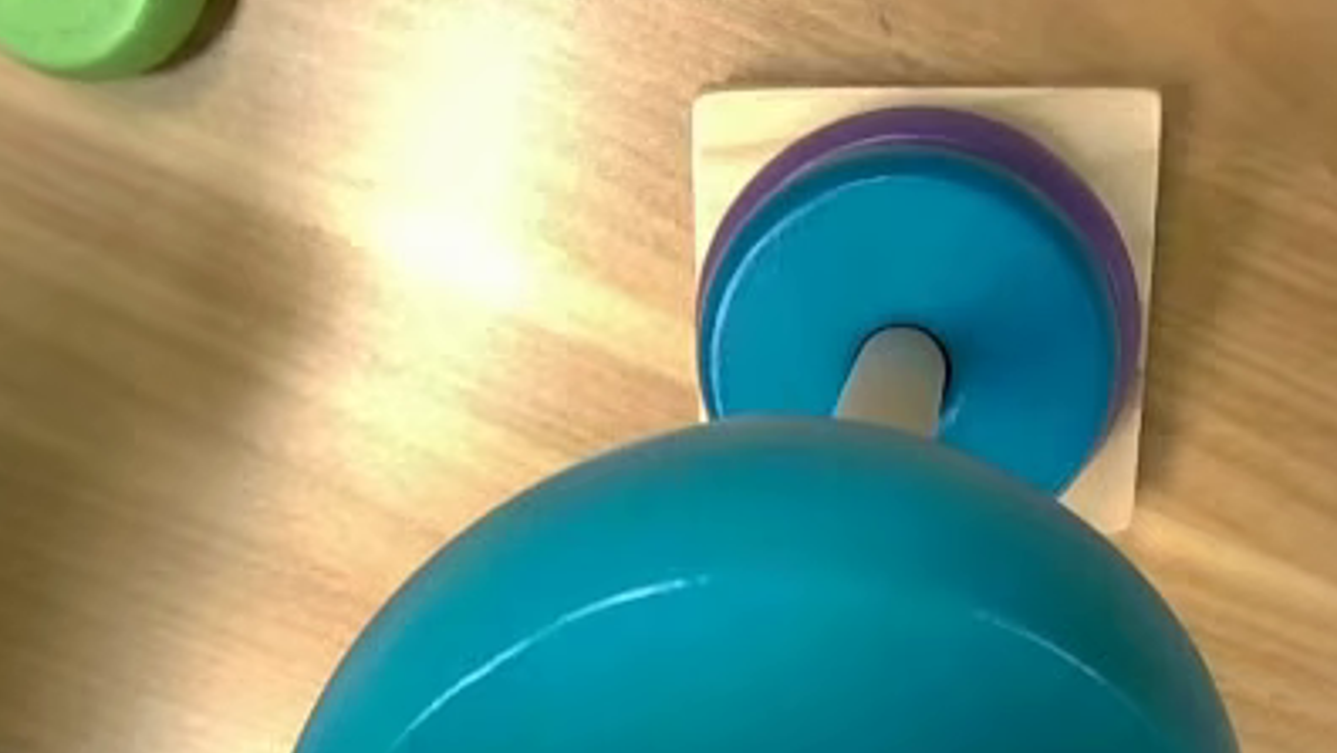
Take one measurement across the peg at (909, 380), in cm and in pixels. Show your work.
True size ≈ 1.3 cm
Edges: (852, 368), (945, 388)
Apparent size = √((945 − 852)² + (388 − 368)²) = 95 px
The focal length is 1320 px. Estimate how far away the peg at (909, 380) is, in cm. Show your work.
Distance = focal length × true size / apparent size = 1320 × 1.3 / 95 = 18.1 cm
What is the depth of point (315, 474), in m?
0.30
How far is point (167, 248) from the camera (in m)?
0.28
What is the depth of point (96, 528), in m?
0.31
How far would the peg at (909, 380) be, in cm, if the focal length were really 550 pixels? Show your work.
Distance = focal length × true size / apparent size = 550 × 1.3 / 95 = 7.5 cm
